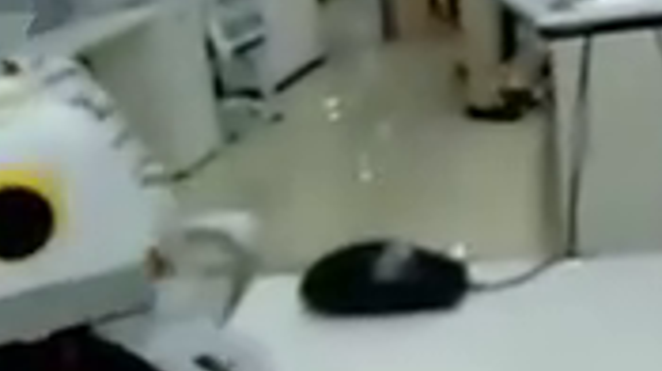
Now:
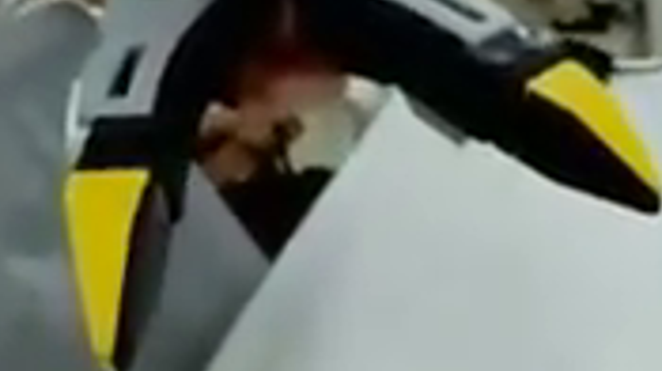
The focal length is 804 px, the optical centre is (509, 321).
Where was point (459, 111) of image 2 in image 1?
moved
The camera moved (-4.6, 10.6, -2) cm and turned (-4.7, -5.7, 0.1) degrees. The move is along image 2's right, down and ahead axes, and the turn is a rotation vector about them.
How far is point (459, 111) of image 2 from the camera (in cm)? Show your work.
Same point in image 1: it moved, so can't triangulate
Estimated depth ≈ 22.1 cm
